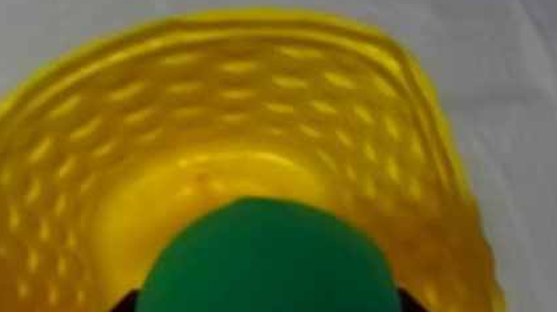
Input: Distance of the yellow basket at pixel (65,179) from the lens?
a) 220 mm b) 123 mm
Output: a
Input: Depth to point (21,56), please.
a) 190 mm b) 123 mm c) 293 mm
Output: c
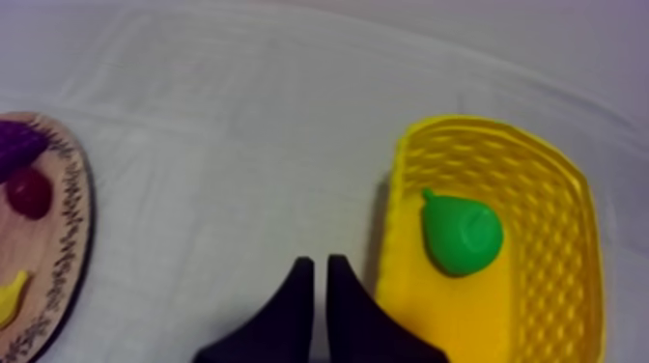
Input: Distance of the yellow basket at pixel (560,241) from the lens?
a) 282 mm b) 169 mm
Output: a
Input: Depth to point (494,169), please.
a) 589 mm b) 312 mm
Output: b
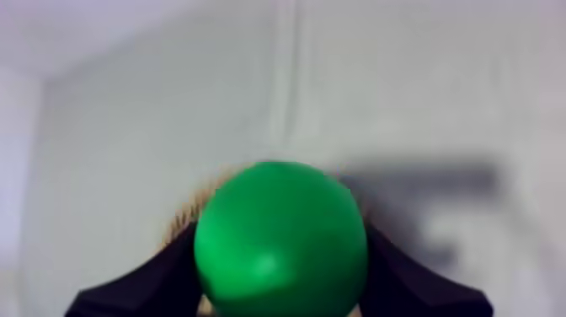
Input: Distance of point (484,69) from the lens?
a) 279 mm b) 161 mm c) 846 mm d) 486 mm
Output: a
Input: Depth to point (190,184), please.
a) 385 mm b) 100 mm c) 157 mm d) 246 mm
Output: a
